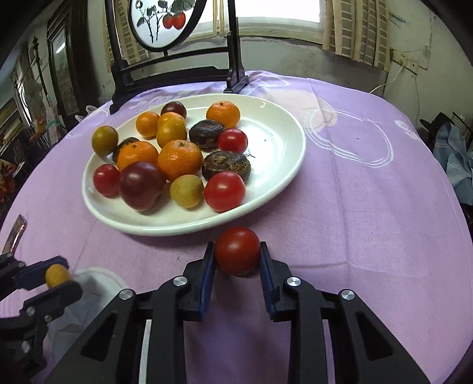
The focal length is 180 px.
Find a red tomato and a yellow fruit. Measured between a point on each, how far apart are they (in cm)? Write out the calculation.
Red tomato: at (224, 192), depth ≈ 12.6 cm
Yellow fruit: at (186, 190), depth ≈ 13.6 cm
Gap in the image plane ≈ 3.0 cm
Depth gap = 13.6 − 12.6 = 1.0 cm
Total distance = √(gap in the image plane² + depth gap²) = √(3.0² + 1.0²) = 3.2 cm
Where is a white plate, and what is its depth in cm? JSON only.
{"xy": [276, 139], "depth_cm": 20.5}
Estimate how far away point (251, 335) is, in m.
0.094
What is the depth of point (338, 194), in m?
0.157
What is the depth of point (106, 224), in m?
0.109
